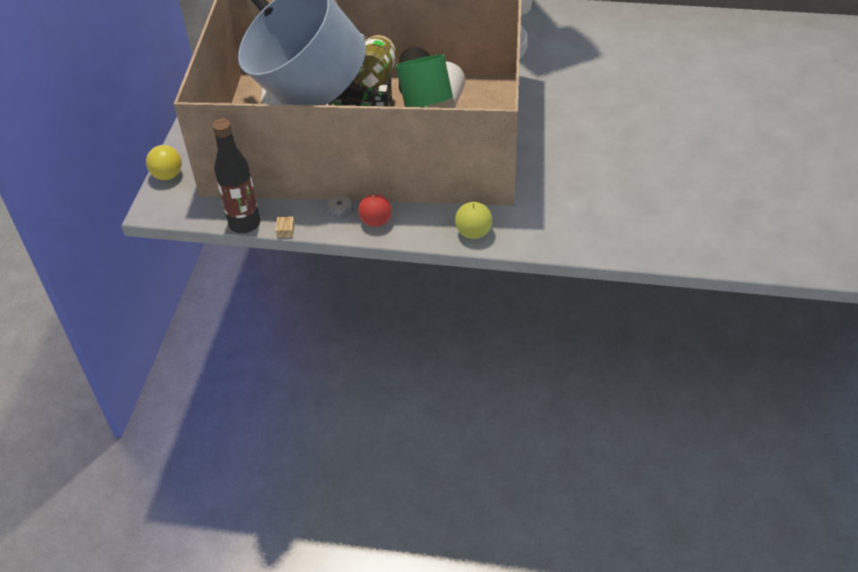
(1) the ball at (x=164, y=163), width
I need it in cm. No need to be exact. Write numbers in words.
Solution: six centimetres
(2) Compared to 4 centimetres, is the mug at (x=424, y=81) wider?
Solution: yep
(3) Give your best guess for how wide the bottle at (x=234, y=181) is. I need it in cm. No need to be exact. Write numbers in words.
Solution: six centimetres
